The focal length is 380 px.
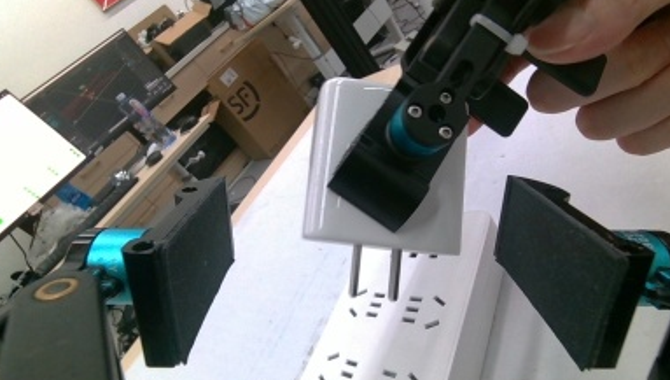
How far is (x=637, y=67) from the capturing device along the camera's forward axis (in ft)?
0.40

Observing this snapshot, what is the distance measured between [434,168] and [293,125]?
2.81 meters

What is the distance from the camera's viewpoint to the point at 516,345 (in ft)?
0.62

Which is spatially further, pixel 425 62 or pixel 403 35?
pixel 403 35

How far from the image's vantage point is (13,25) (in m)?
2.44

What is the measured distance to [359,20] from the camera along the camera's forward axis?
247.5 cm

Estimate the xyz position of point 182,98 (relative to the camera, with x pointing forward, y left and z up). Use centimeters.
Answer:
(259.3, 104.3, 62.3)

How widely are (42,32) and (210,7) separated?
113.4 centimetres

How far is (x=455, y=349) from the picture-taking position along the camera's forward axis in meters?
0.18

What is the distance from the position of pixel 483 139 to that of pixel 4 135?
1686 millimetres

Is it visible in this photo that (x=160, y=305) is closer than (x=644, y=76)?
Yes

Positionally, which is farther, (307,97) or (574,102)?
(307,97)

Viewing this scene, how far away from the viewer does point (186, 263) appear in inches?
3.01

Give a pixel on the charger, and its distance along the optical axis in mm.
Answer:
(329, 149), 109 mm

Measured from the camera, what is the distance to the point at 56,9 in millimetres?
2598

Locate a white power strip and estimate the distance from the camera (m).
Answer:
(415, 345), 0.190 m

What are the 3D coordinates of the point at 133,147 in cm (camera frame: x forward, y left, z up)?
(239.8, 128.1, 26.7)

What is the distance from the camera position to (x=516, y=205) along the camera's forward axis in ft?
0.33

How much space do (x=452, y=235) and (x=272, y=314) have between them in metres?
0.25
